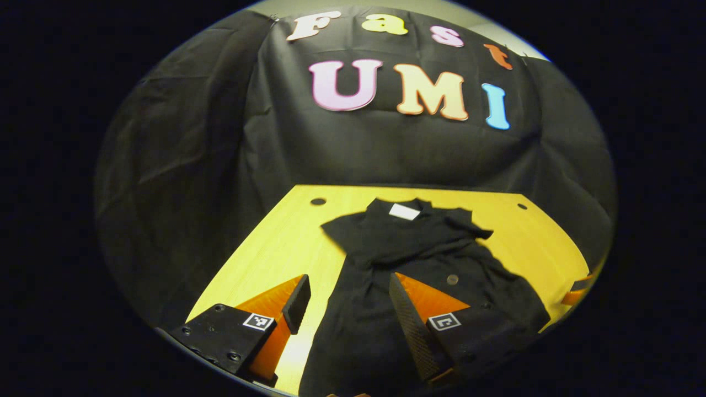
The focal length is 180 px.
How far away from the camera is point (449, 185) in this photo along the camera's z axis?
2.385 feet

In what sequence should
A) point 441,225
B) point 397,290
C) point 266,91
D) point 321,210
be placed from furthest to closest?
point 266,91 > point 321,210 > point 441,225 > point 397,290

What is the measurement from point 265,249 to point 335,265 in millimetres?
162

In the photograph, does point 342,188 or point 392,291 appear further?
point 342,188

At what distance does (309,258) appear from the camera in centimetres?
31.2

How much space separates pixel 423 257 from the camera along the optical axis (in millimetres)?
277

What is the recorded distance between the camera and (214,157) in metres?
0.515

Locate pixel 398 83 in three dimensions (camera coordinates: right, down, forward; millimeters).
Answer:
(186, -540, 546)

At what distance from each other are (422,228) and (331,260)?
7.53 inches

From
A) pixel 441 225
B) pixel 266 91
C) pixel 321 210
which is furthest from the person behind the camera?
pixel 266 91

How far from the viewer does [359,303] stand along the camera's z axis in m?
0.209

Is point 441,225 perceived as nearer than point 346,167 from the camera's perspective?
Yes

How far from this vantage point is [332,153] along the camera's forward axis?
70.4 cm

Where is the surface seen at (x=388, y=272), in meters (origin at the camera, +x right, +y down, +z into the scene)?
(0.059, 0.136, 0.266)

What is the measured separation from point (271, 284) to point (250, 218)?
722mm

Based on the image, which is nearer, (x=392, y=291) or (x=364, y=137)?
(x=392, y=291)

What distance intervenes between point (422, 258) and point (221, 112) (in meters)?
0.871

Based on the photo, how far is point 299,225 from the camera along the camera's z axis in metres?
0.415

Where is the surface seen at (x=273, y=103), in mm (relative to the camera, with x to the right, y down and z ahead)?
(-375, -518, 650)

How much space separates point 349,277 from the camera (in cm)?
25.8

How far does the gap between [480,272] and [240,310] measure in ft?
1.126

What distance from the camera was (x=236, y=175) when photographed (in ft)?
2.321

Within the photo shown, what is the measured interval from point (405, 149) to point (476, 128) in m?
0.387
